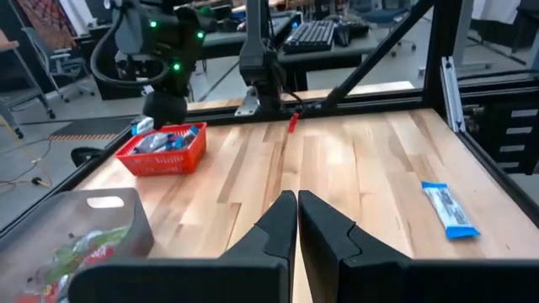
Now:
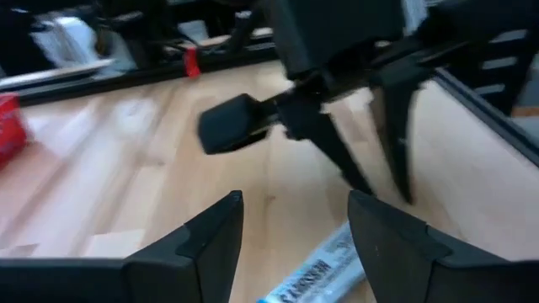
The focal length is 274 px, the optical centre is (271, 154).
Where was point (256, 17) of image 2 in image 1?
[346, 88]
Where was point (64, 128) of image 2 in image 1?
[223, 144]
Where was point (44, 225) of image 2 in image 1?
[240, 194]
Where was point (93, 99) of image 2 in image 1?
[235, 128]
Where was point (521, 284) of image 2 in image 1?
on the gripper
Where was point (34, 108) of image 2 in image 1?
hidden
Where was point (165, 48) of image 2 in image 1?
[280, 98]
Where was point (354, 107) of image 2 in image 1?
[408, 152]
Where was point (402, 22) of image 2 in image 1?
moved
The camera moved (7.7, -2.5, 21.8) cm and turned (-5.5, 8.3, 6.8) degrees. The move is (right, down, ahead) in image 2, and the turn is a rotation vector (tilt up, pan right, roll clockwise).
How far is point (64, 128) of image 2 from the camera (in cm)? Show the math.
Same point in image 1: (223, 144)
Lens distortion: small
Without the rotation = (223, 144) rotated by (5.5, -8.3, -6.8) degrees = (178, 125)
Shift in x = 178 − 64 = 114 px
Pixels from centre = 178 − 271 = -93 px
Depth = (focal length × move right − pixels from centre × move ahead) / shift = (274 × 7.7 − (-93) × 21.8) / 114 = (2109.8 − (-2027.4)) / 114 = 4137.2 / 114 = 36.3 cm
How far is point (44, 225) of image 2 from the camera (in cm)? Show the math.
Same point in image 1: (240, 194)
Lens distortion: small
Without the rotation = (240, 194) rotated by (5.5, -8.3, -6.8) degrees = (203, 174)
Shift in x = 203 − 44 = 159 px
Pixels from centre = 203 − 271 = -68 px
Depth = (focal length × move right − pixels from centre × move ahead) / shift = (274 × 7.7 − (-68) × 21.8) / 159 = (2109.8 − (-1482.4)) / 159 = 3592.2 / 159 = 22.6 cm
